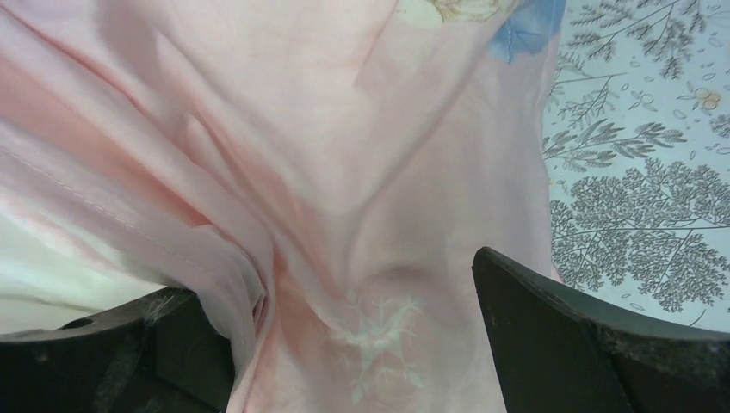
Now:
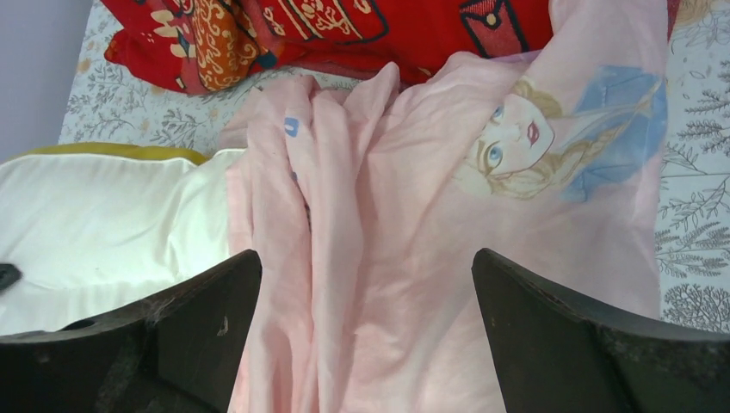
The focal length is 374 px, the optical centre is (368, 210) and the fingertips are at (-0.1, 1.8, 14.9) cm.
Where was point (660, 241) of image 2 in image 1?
[562, 141]
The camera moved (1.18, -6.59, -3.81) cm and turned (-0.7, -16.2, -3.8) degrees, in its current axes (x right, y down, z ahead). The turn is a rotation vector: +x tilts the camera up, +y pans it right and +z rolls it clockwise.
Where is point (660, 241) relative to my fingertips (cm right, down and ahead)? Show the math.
Match in image 1: (562, 141)
Lens distortion: small
Corrected for the turn = (562, 141) rotated by (0.7, 16.2, 3.8) degrees = (731, 140)
Disparity in y = 140 - 241 = -101 px
Pixels from centre = 140 - 210 = -70 px
Depth = (focal length · move down - pixels from centre · move ahead) / disparity = (374 · (-6.59) - (-70) · (-3.81)) / (-101) = (-2464.66 - 266.7) / (-101) = -2731.36 / (-101) = 27.0 cm
Right of the camera ≈ 21.4 cm
Down from the camera ≈ 2.2 cm
From the fingertips = (right, down, depth) - fingertips = (21.4, 2.2, 27.0) - (-0.1, 1.8, 14.9) = (21.5, 0.4, 12.1) cm
Would closing now pinch that exact spot? no
